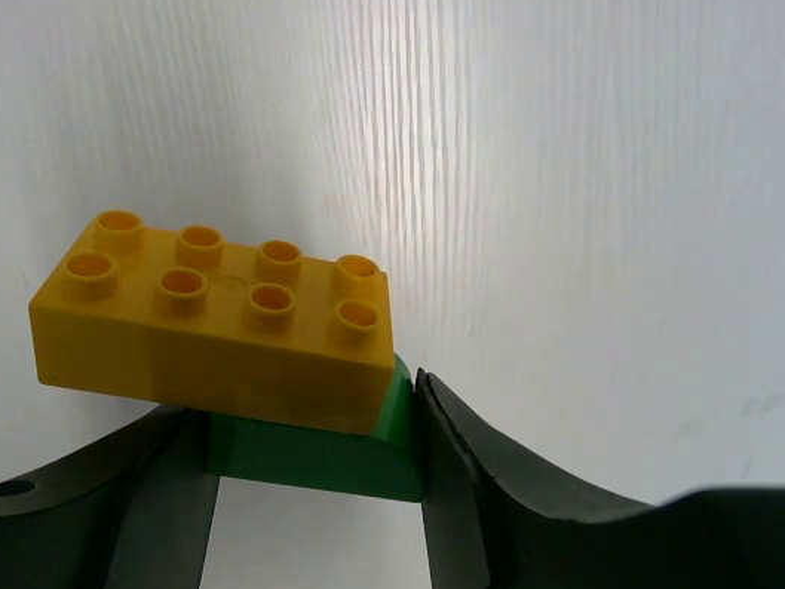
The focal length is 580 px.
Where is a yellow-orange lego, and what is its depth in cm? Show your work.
Pixel: (189, 319)
Opposite edges: (38, 289), (392, 348)
Span in pixels = √((392 − 38)² + (348 − 289)²) = 359 px
Real span ≈ 6.2 cm
Distance from the camera = focal length × real span / span in pixels = 580 × 6.2 / 359 = 10.0 cm
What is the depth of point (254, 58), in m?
0.212
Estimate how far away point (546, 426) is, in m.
0.259
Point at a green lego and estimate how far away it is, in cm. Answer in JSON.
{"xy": [377, 465], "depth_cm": 12.0}
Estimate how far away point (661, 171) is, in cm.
23.4
